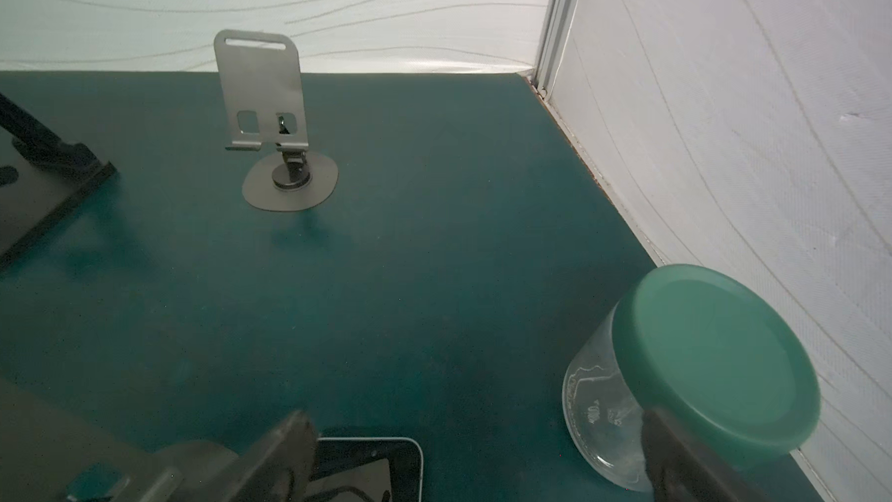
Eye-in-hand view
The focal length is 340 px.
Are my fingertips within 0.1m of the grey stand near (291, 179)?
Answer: nope
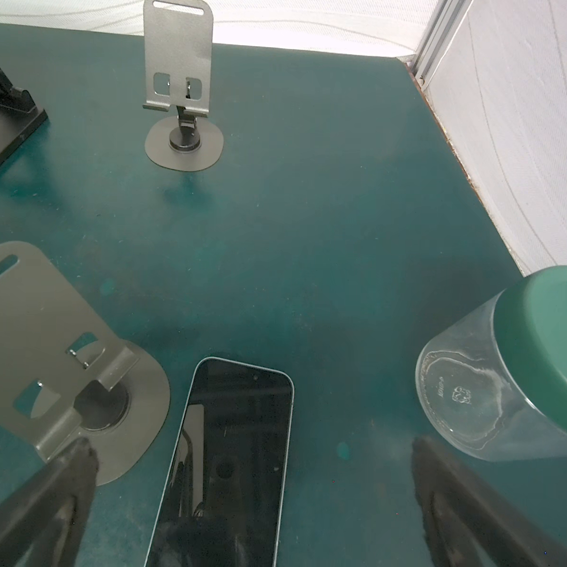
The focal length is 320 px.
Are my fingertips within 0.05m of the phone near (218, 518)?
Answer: nope
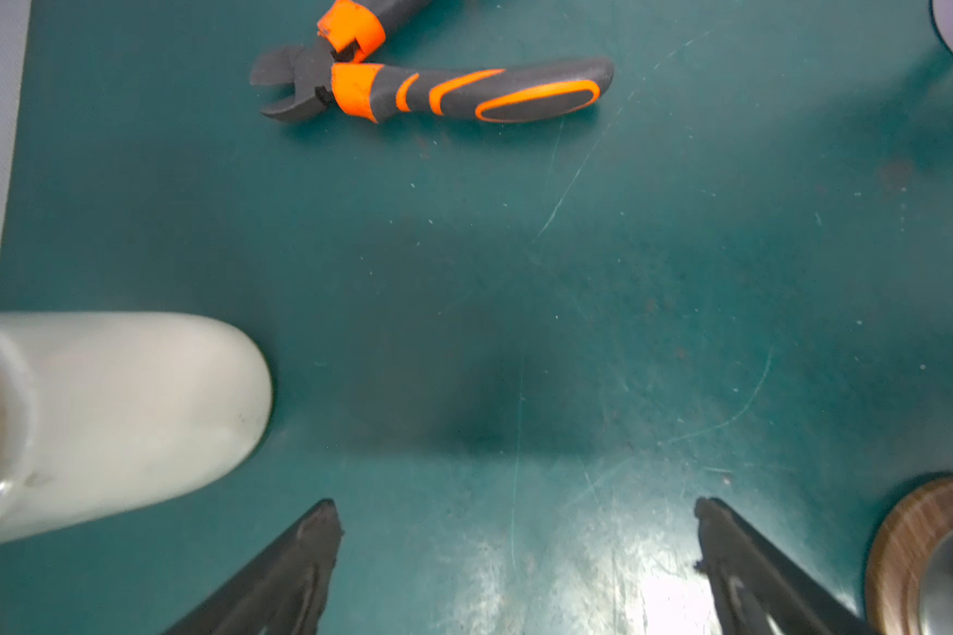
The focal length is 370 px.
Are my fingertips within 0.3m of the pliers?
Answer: yep
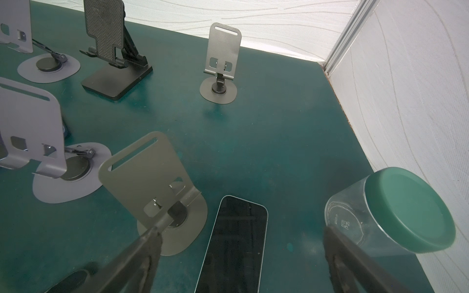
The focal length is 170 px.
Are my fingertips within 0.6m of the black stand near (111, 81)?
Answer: yep
